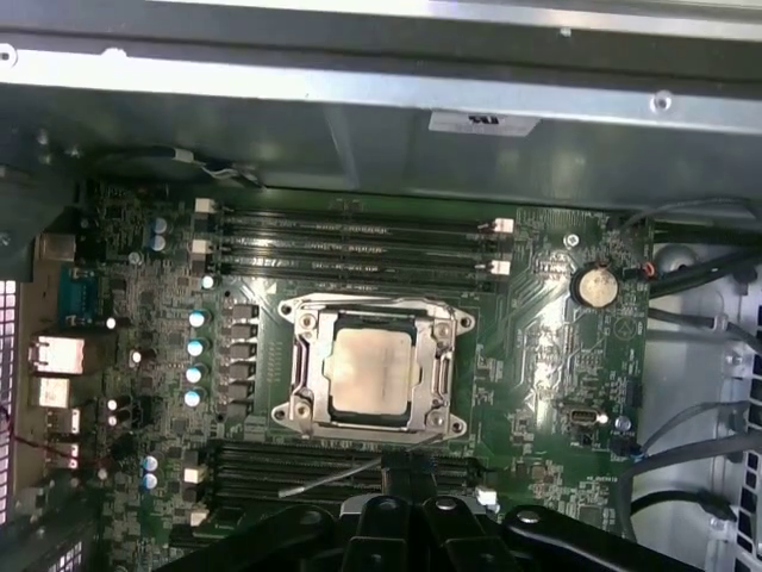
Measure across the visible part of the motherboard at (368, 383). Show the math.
Actual size ≈ 29.0 cm
Edges: (98, 378), (641, 389)
Apparent size = sqrt((641 - 98)^2 + (389 - 378)^2) = 543 px
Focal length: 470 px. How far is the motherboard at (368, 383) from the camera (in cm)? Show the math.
Depth = focal length * actual size / apparent size = 470 * 29.0 / 543 = 25.1 cm
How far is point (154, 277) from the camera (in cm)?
25.1
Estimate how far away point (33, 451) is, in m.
0.229
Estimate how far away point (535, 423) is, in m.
0.252
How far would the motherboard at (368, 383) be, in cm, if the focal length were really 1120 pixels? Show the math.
Depth = focal length * actual size / apparent size = 1120 * 29.0 / 543 = 59.8 cm
